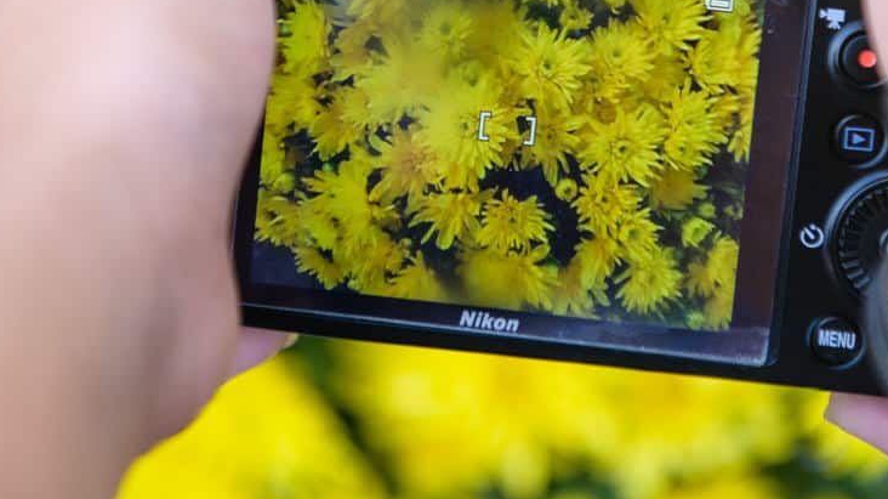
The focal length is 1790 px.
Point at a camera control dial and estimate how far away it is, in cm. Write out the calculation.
Position in the image: (864, 230)
Opposite edges: (847, 281), (882, 180)
Apparent span = sqrt((882 - 847)**2 + (281 - 180)**2) = 107 px
Real span ~ 1.7 cm
Distance = focal length * real span / apparent span = 1790 * 1.7 / 107 = 28.4 cm
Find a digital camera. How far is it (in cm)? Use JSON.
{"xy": [569, 125], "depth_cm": 28.8}
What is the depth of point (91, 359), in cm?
22.1
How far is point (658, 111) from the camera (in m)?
0.289
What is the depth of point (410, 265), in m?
0.289
